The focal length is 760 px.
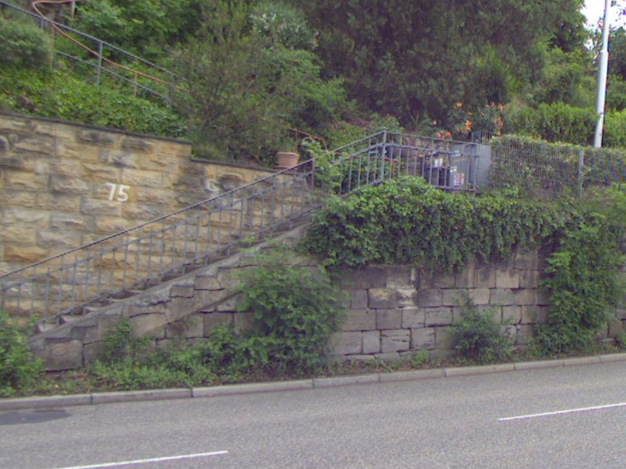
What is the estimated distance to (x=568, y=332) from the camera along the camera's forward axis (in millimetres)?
13057

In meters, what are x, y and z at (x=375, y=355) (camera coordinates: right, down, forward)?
(0.95, 1.75, 11.25)

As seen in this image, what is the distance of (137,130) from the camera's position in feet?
39.8

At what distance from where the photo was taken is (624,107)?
22.6 meters

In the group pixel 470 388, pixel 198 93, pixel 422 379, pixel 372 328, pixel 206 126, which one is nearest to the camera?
pixel 470 388

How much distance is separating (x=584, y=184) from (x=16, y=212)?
9.60 m

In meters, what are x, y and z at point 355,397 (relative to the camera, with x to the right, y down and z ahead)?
(0.54, 1.92, 9.24)

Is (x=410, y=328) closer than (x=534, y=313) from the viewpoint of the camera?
Yes

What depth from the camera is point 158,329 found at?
10.0m

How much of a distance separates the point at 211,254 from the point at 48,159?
269 centimetres

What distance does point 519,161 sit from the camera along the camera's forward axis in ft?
41.9

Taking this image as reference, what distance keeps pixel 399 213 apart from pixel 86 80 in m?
5.57

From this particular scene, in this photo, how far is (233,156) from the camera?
1337 cm

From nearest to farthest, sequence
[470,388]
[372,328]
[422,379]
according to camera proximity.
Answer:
[470,388]
[422,379]
[372,328]

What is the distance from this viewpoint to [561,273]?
12958 millimetres

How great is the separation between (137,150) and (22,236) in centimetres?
206

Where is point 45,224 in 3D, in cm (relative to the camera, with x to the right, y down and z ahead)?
(-387, -13, 1157)

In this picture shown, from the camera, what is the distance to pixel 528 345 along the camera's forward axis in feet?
41.7

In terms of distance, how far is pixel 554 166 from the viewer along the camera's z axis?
14.1 m

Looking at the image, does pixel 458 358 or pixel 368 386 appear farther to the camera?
pixel 458 358

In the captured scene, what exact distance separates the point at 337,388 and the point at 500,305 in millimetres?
4004

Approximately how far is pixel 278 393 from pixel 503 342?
4.45m

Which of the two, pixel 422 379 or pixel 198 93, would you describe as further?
pixel 198 93
